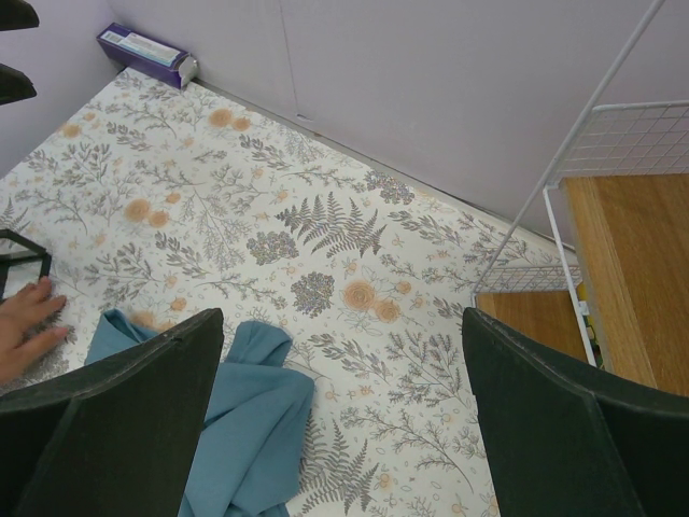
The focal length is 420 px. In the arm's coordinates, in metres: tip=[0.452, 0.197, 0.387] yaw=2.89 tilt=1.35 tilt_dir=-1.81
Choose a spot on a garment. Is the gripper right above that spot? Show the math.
Garment: at (244, 467)
Going straight down, the gripper lands at: (368, 429)
Error right in the picture ≈ -0.122 m
Error up in the picture ≈ -0.041 m
Picture right, in the arm's axes = (cos(yaw), sin(yaw)) = (cos(2.89), sin(2.89)) = (-0.969, 0.249)
Picture up, in the arm's axes = (-sin(yaw), cos(yaw)) = (-0.249, -0.969)
Move = error right × picture right + error up × picture up = -0.122 × (-0.969, 0.249) + (-0.041) × (-0.249, -0.969) = (0.128, 0.009) m
New position = tip + move = (0.452, 0.197) + (0.128, 0.009) = (0.580, 0.206) m
Distance to move = √(0.128² + 0.009²) = 0.128 m
Lined up (within 0.02 m)? 0.128 ≥ 0.02, so no
